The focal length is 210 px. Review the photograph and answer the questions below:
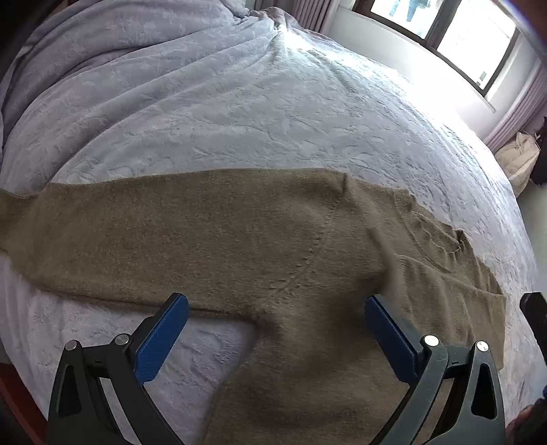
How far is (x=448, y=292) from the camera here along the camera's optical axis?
7.59 inches

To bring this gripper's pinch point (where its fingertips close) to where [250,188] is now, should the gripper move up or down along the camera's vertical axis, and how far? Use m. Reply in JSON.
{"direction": "up", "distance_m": 0.078}

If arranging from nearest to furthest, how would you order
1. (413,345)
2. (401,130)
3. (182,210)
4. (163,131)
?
(413,345), (182,210), (163,131), (401,130)

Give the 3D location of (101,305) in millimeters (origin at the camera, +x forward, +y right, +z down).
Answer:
(120, -141, 58)

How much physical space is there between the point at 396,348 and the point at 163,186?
0.719 feet

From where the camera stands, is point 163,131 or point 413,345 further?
point 163,131

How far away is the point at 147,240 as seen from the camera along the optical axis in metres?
0.155

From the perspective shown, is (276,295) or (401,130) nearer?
(276,295)

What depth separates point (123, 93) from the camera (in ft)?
0.730

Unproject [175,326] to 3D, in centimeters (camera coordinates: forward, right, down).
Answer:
(9.0, -5.0, 4.7)

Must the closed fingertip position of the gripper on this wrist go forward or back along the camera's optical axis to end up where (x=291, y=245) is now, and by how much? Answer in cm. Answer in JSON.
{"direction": "forward", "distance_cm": 4.9}

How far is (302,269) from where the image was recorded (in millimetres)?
171

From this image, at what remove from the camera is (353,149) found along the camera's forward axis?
0.287 metres

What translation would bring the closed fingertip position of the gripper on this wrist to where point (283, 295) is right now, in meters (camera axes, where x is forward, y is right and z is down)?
(0.025, 0.006, 0.013)

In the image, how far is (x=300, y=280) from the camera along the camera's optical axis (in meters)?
0.165

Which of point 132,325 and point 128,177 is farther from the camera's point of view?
point 128,177

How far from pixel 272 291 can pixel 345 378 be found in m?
0.091

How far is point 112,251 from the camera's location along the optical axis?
142 mm

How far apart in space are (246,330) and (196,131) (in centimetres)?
23.7

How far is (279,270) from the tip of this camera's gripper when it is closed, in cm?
3.6

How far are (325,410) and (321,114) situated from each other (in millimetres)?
403

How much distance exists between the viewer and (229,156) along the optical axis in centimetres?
22.4

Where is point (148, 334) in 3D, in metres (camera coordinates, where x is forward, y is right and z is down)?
(0.067, -0.052, 0.041)

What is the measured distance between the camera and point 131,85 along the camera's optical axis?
0.774 ft

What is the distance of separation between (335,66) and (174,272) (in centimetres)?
75.4

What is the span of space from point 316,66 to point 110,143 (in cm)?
58.8

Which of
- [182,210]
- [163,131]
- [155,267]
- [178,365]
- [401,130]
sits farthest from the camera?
[401,130]
